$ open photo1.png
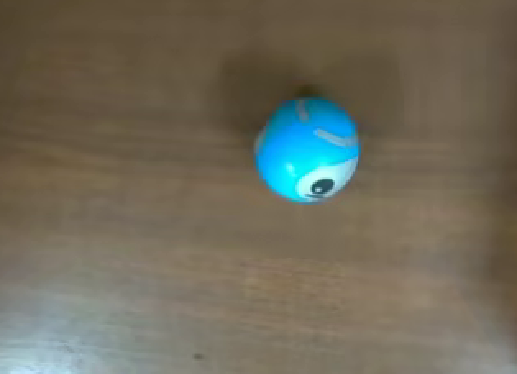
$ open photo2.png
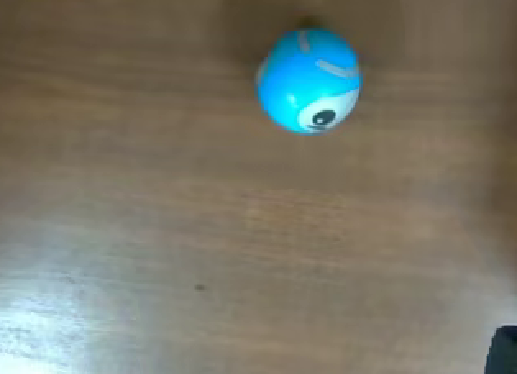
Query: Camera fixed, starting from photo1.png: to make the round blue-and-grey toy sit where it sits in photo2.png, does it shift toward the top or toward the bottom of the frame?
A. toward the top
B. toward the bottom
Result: A
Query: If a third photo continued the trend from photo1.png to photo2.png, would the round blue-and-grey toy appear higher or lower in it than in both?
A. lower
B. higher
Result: B
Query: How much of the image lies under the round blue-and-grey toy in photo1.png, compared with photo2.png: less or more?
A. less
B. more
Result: A
